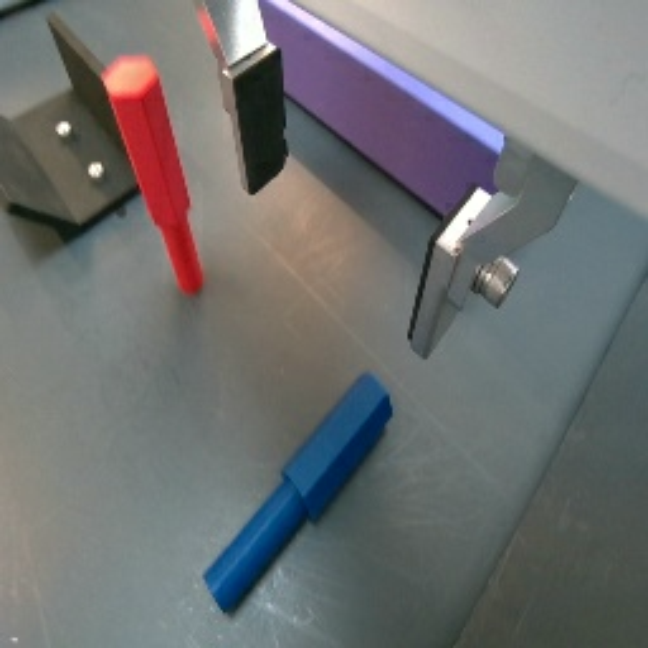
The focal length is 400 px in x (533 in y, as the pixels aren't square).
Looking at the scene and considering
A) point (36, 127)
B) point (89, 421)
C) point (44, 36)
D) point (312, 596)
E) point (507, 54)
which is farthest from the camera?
point (44, 36)

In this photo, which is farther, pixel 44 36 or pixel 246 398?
pixel 44 36

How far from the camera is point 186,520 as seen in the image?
0.182m

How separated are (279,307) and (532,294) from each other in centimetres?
15.5

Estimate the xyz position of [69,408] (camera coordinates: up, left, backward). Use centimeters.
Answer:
(-3.4, 13.0, -20.6)

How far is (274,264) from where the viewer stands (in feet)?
0.819

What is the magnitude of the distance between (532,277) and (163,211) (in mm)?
219

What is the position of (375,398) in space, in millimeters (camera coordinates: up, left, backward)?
(-27, -28, -187)

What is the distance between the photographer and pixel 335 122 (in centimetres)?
29.8

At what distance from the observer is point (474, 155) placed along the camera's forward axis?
0.225m

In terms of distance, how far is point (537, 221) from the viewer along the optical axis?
0.292 feet

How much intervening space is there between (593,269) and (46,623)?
32.5 cm

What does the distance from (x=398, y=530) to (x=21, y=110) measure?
14.70 inches

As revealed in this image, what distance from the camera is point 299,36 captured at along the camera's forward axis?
0.285 metres

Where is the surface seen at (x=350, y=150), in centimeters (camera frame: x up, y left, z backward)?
(9.9, -2.6, -30.0)

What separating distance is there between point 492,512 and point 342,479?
72mm

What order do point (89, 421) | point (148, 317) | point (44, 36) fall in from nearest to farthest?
point (89, 421), point (148, 317), point (44, 36)

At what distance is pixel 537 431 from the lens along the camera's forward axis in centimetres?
20.2

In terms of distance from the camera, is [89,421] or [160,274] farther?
[160,274]

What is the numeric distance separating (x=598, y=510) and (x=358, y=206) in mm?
185

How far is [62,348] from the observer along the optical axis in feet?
0.728

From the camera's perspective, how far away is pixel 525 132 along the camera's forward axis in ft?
0.213

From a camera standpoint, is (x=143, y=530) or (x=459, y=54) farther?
(x=143, y=530)
